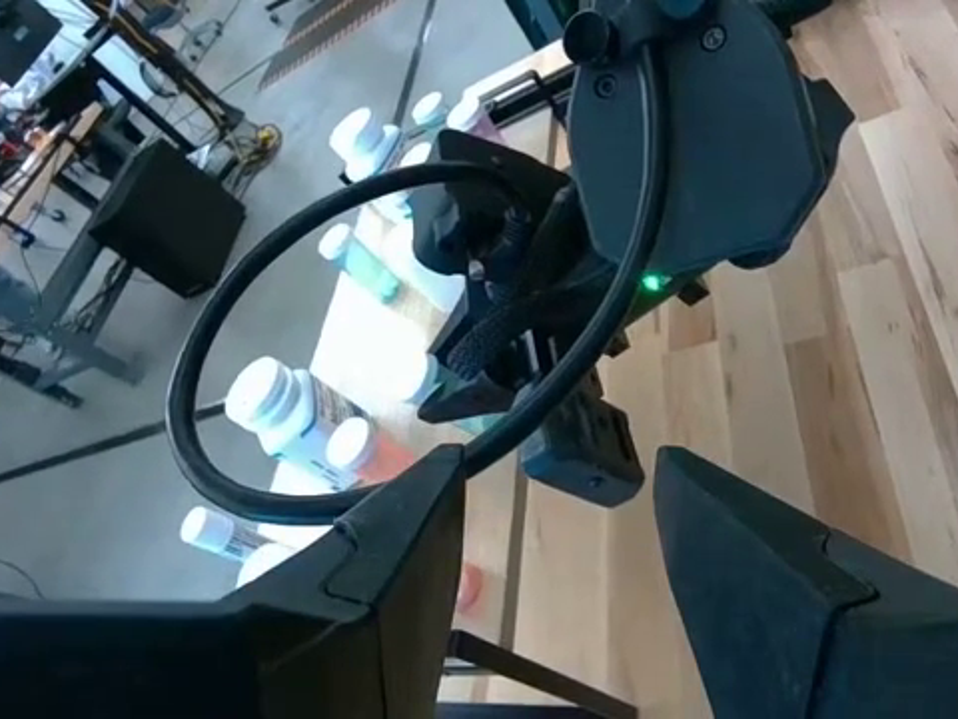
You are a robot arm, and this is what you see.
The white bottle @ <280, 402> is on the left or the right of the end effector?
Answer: Left
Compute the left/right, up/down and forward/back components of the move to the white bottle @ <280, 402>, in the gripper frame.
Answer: Left by 135mm, then down by 80mm, then forward by 219mm
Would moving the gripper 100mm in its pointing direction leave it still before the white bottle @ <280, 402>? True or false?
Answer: True
